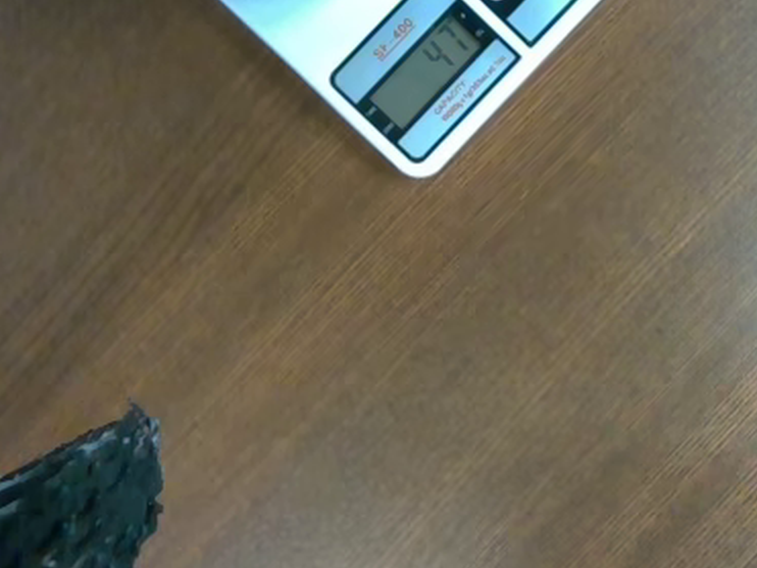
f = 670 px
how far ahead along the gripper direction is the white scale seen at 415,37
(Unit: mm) 232mm in the pointing direction.
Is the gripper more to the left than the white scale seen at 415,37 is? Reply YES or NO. NO
